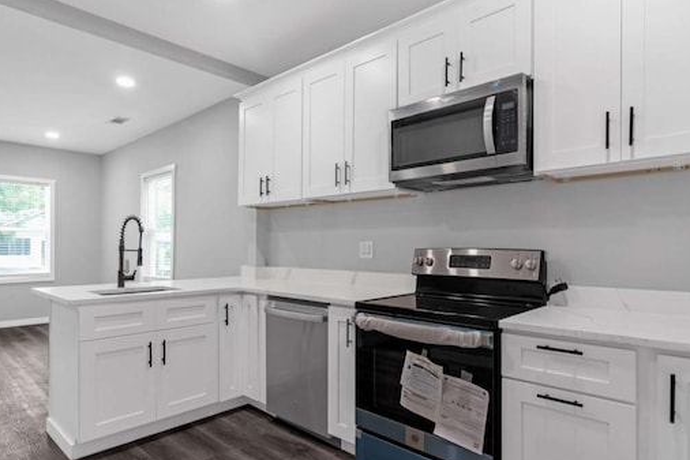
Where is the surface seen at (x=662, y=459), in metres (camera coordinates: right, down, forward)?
(1.06, 0.77, 1.56)

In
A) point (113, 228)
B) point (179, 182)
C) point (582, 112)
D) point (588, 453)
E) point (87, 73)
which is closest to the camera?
point (588, 453)

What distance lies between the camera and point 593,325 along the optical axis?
177cm

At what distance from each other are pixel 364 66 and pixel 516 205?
4.07ft

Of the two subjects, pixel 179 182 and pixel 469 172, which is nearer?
pixel 469 172

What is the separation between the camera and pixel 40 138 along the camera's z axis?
5875mm

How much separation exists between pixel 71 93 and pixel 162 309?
2.80 meters

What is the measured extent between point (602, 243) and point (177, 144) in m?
4.45

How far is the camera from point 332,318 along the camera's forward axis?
8.26 ft

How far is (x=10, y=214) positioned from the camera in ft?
19.9

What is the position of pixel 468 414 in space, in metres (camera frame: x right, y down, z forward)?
(0.51, 0.78, 1.89)

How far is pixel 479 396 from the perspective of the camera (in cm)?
187

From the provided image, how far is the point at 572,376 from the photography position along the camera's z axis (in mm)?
1718

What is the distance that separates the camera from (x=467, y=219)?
2.73m

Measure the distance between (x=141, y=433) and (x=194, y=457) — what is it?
459mm

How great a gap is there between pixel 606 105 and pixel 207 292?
243cm

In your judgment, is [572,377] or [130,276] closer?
[572,377]

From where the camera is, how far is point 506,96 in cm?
215

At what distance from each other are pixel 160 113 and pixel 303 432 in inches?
148

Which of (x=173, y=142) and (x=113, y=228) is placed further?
(x=113, y=228)

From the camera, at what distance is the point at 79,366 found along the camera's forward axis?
228 centimetres

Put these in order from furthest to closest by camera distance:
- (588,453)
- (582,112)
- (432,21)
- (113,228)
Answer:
(113,228)
(432,21)
(582,112)
(588,453)

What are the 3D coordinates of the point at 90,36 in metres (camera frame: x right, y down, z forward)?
(-1.77, -1.35, 3.01)
